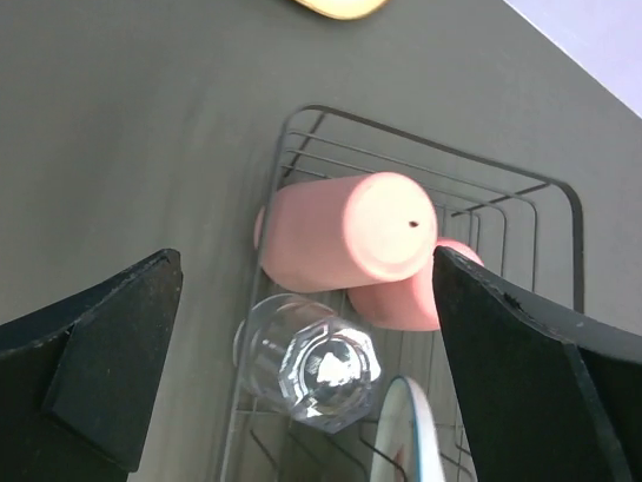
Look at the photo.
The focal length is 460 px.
Hey, quick question: would the pink cup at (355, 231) be narrow enough for the gripper if the fingers open to 3 centimetres? Yes or no?
no
To get the dish rack at (516, 216) over to the pink cup, would it have to go right or left in the image?
left
Destination is the pink cup. Moving the dish rack at (516, 216) there: closer to the camera or farther from the camera?
closer
